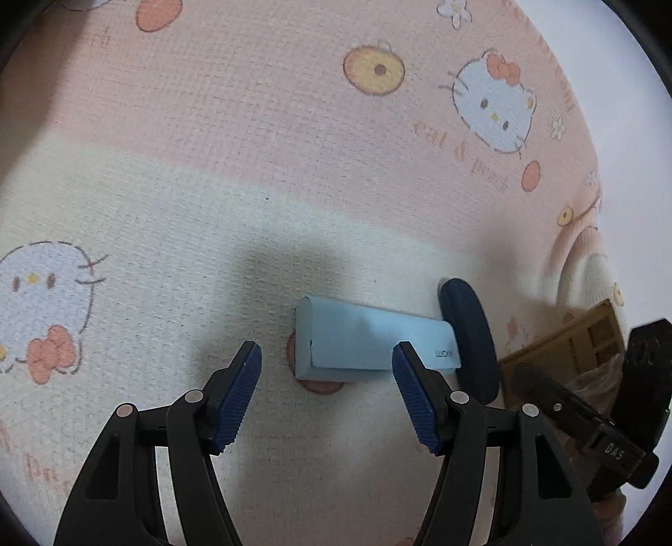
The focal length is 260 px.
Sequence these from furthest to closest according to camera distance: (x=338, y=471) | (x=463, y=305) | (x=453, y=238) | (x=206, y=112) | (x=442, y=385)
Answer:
1. (x=453, y=238)
2. (x=463, y=305)
3. (x=206, y=112)
4. (x=338, y=471)
5. (x=442, y=385)

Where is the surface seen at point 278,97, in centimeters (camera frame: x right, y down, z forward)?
(-5.5, -18.1, 20.6)

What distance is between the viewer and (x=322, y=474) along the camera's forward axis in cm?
14.6

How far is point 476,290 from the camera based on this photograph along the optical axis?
0.352m

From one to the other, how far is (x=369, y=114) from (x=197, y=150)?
183 mm

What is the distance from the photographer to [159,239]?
0.169 metres

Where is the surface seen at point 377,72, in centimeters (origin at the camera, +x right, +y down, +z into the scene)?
(4.7, -21.8, 20.5)

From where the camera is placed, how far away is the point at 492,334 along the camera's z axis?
1.068ft

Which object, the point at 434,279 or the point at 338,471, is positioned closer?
the point at 338,471

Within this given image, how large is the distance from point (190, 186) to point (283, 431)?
0.721ft

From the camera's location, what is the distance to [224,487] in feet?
0.370

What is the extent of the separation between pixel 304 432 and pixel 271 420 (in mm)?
25

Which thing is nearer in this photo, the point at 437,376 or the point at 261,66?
the point at 437,376

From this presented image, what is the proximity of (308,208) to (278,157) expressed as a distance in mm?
62

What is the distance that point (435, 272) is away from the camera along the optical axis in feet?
1.037

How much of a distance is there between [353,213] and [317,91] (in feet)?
0.470

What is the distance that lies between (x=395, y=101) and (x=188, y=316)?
28.7cm

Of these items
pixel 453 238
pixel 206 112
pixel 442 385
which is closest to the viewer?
pixel 442 385

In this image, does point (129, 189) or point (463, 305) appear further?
point (463, 305)

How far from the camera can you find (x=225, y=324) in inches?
6.66

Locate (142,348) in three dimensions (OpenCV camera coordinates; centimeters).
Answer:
(-12.5, 4.5, 13.1)

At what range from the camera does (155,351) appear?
0.442 feet

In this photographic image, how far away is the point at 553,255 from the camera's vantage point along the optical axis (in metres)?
0.458
